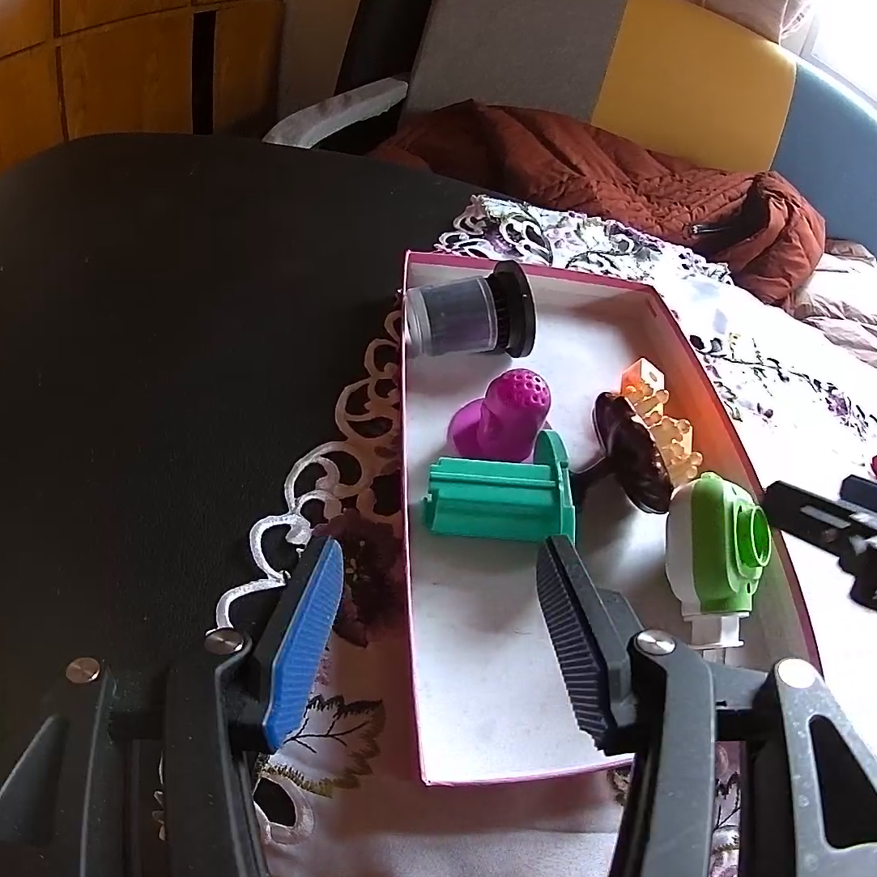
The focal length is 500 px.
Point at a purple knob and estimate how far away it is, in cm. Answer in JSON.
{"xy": [503, 411], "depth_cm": 22.6}
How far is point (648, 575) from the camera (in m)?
0.214
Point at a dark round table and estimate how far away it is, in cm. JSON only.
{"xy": [86, 334], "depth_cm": 26.6}
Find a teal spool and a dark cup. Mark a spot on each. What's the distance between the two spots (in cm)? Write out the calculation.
Teal spool: pixel (499, 496), depth ≈ 19.3 cm
Dark cup: pixel (470, 318), depth ≈ 26.2 cm
Gap in the image plane ≈ 8.4 cm
Depth gap = 26.2 − 19.3 = 6.9 cm
Total distance = √(gap in the image plane² + depth gap²) = √(8.4² + 6.9²) = 10.9 cm
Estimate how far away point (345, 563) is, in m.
0.200
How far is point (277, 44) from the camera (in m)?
1.046
